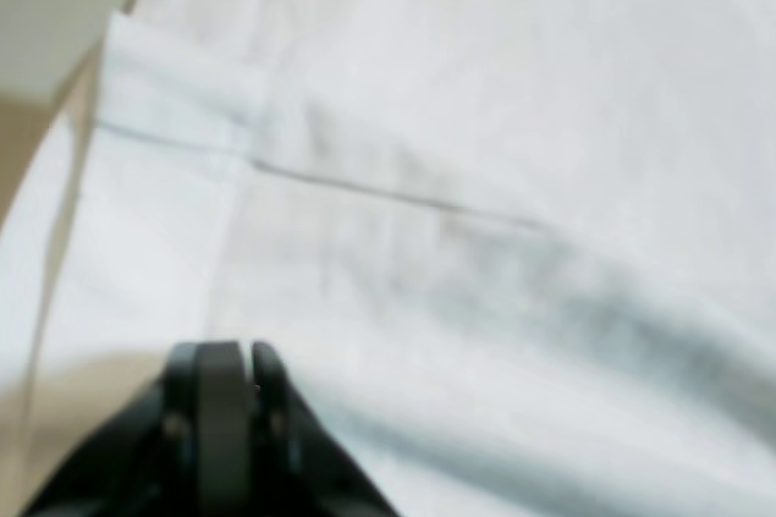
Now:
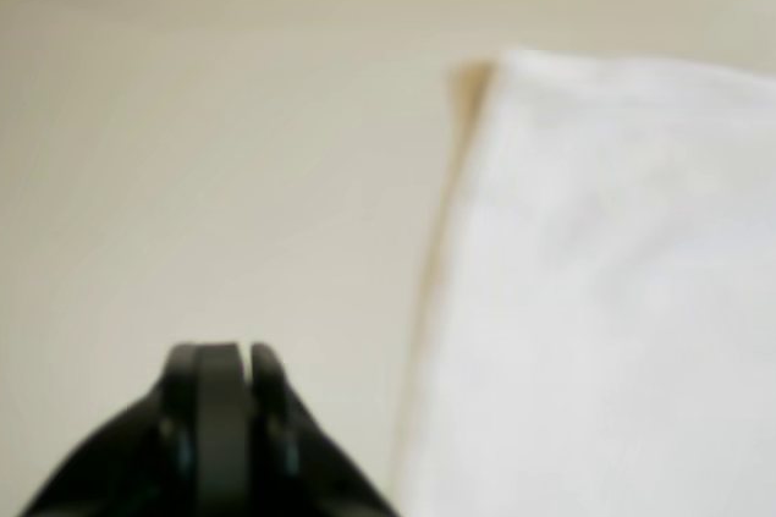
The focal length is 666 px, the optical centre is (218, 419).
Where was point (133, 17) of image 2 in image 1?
out of view
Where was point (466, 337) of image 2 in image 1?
[395, 128]
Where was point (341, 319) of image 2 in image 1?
[216, 100]
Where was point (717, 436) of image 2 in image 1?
[741, 262]
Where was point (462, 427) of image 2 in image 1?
[392, 246]
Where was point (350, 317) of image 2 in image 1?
[229, 97]
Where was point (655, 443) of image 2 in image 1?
[661, 269]
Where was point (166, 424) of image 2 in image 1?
on the gripper
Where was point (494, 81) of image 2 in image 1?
out of view
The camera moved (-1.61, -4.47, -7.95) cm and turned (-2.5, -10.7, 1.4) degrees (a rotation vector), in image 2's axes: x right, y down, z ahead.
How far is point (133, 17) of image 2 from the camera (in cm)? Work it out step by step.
Same point in image 1: out of view, so can't triangulate
Depth ≈ 27.8 cm
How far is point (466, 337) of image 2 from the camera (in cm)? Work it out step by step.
Same point in image 1: (395, 128)
Lens distortion: small
Without the rotation = (395, 128) rotated by (2.5, 10.7, -1.4) degrees = (534, 64)
Parallax in y = 64 - 337 = -273 px
Pixels from centre = 64 - 419 = -355 px
Depth = (focal length · move down - pixels from centre · move ahead) / parallax = (666 · (-4.47) - (-355) · (-7.95)) / (-273) = (-2977.02 - 2822.25) / (-273) = -5799.27 / (-273) = 21.2 cm
